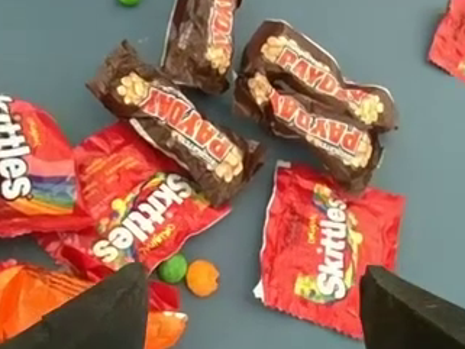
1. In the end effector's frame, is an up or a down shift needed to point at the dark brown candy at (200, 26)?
up
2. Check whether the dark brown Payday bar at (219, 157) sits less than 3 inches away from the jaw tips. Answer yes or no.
No.
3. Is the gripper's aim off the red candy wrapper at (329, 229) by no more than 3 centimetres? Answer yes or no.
No.
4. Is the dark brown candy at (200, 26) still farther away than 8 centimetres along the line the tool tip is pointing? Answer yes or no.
Yes.
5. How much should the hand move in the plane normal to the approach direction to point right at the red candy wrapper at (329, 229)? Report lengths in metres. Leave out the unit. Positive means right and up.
0.047, -0.041
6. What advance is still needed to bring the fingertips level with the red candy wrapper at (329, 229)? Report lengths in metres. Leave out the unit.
0.122
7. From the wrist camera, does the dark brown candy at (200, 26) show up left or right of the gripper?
left
